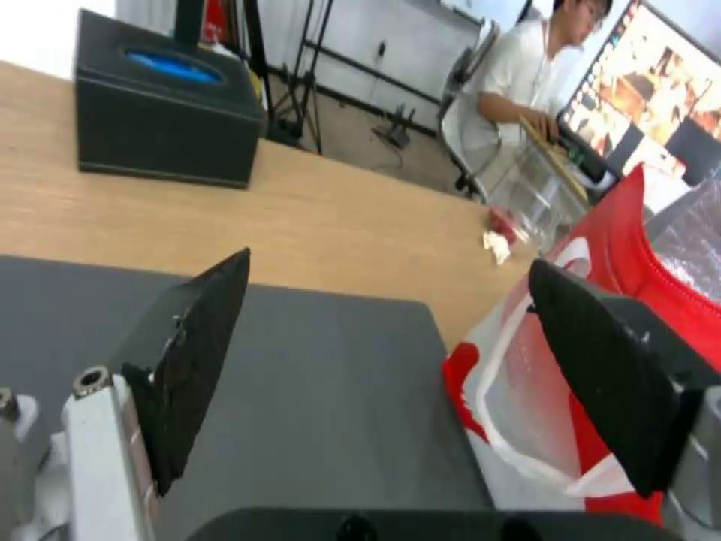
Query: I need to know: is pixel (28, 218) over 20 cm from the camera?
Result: yes
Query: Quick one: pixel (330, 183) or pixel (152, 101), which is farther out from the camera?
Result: pixel (330, 183)
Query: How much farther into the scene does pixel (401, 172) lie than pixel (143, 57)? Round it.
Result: 239 cm
